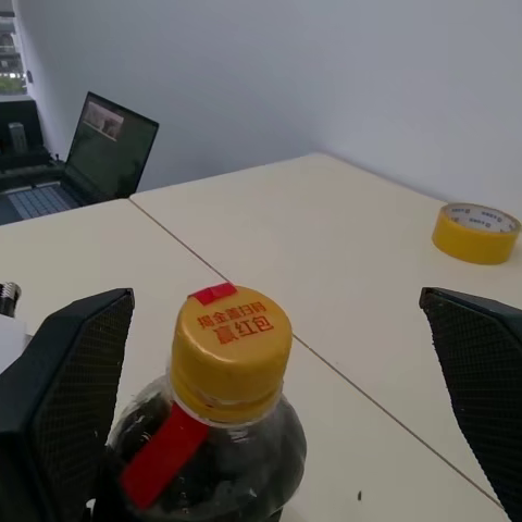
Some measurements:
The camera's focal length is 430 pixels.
[request] From the camera's view, does putting your hand on the right side of the yellow cap @ [233, 336] and pushing move the yellow cap @ [233, 336] toward the laptop?
[reply] yes
[request] An arm moving in from the image's right side grabs the first object it reaches horizontally. Which is it, the laptop or the yellow cap @ [233, 336]?
[reply] the yellow cap
[request] If paint floods the photo upward from the bottom, does the laptop stay clear of it longer than the yellow cap @ [233, 336]?
[reply] yes
[request] If the yellow cap @ [233, 336] and the laptop swapped places, would the yellow cap @ [233, 336] end up closer to the camera than it is now?
[reply] no
